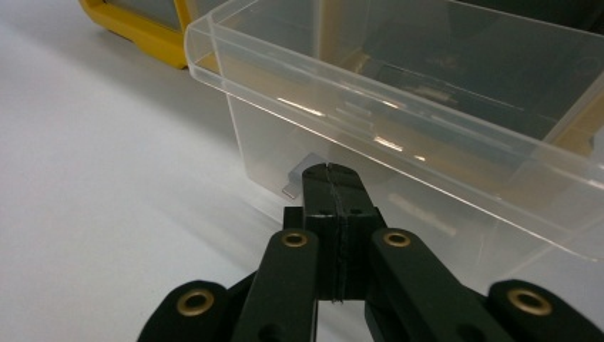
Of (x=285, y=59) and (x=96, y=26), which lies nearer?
(x=285, y=59)

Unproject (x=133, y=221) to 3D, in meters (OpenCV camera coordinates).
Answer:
(-0.092, 0.028, 0.168)

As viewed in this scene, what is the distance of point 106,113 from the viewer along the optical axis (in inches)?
8.87

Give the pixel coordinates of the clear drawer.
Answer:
[398,134]

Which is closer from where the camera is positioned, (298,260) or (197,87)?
(298,260)

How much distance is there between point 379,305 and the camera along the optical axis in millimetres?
72

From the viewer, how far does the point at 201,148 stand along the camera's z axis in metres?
0.20

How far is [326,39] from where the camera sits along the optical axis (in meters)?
0.17

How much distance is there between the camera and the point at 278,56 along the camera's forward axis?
82 millimetres

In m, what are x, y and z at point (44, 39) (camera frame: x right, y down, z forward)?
(-0.245, -0.126, 0.294)

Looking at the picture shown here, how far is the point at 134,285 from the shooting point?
0.479 feet

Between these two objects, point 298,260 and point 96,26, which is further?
point 96,26

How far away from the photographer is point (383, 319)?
6.9 centimetres

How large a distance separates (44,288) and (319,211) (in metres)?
0.15

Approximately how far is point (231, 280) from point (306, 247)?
94 millimetres

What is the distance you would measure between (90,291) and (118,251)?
0.068ft

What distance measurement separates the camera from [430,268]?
0.203ft

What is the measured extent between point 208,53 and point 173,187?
0.360 ft
